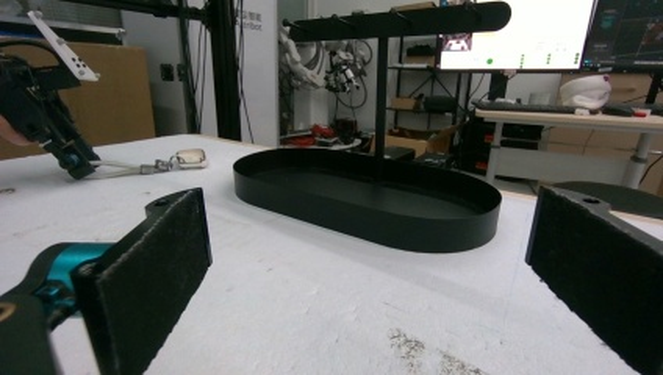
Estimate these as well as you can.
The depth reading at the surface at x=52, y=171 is 0.46 metres.
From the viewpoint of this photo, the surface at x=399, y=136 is 2.92 metres away.
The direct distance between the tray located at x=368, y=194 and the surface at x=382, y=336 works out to 0.22 metres.
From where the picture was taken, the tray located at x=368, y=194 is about 0.39 metres away.
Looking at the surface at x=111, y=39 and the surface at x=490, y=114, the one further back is the surface at x=111, y=39.
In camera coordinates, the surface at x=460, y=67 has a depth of 1.61 metres.
